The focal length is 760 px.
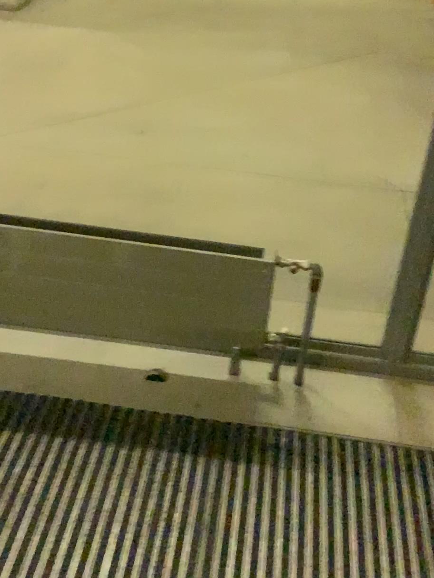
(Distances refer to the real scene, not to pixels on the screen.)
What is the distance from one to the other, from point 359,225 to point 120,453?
4.61 feet

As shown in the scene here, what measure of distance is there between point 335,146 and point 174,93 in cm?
90

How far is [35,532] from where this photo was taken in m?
1.66

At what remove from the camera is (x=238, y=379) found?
2.08 metres

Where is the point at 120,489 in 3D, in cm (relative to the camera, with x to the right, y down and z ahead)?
(-22, 45, 177)

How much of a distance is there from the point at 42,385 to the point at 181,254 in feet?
1.70

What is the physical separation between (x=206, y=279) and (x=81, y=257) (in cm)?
32

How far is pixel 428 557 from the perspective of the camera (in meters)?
1.68

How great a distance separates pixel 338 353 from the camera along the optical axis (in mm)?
2132

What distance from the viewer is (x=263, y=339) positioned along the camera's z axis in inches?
81.5

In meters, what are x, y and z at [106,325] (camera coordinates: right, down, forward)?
(-0.30, 0.10, 2.05)

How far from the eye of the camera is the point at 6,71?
12.5 feet

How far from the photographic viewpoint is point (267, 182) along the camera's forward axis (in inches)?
120

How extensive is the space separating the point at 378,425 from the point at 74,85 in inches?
97.7

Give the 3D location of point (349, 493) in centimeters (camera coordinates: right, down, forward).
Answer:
(31, 47, 180)

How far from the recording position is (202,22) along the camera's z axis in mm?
4667

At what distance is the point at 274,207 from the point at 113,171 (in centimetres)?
67

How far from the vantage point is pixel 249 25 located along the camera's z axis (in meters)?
4.66
